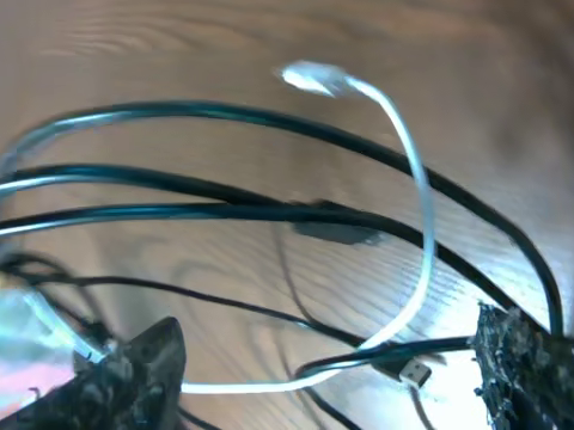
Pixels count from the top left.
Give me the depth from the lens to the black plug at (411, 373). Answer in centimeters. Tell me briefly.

It's roughly 21.1 centimetres from the lens.

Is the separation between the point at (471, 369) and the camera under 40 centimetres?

yes

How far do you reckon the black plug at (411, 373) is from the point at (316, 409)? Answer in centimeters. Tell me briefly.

It's about 8.8 centimetres.

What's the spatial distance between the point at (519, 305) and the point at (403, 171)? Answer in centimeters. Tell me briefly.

I get 8.6 centimetres.

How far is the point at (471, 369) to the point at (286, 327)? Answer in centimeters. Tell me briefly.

I get 13.4 centimetres.

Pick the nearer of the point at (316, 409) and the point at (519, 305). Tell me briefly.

Pretty sure it's the point at (519, 305).

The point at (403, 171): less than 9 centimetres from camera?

no

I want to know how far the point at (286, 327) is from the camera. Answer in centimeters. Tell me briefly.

28.3 centimetres or so.

